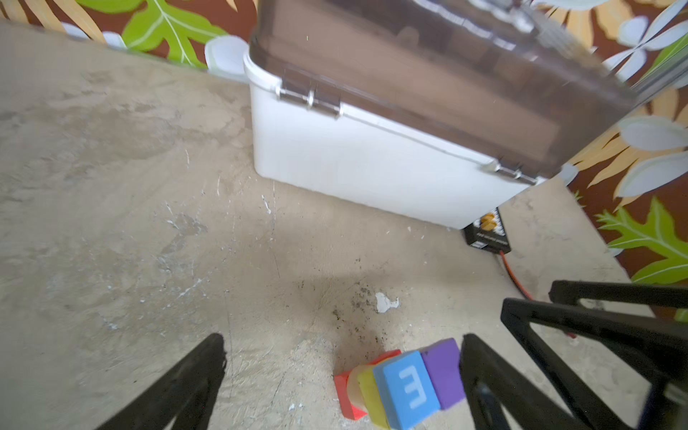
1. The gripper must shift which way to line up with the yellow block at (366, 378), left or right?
right
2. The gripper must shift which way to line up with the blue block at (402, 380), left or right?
right
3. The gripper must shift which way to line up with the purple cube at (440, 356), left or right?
right
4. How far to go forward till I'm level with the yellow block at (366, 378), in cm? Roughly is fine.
4 cm
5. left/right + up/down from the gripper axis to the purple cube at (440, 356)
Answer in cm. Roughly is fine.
right 6 cm; down 6 cm
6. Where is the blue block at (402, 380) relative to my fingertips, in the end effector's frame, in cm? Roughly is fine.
right 4 cm; down 6 cm; forward 2 cm
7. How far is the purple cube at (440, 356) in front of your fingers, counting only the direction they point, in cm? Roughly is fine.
4 cm
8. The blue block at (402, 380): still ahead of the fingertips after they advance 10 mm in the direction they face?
yes
